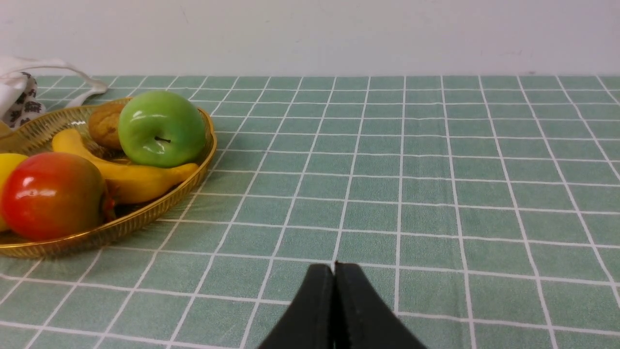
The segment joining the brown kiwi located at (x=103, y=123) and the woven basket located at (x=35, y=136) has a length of 0.08 metres.
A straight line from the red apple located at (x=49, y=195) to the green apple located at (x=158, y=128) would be 0.11 metres long.
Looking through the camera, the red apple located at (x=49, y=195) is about 0.32 metres away.
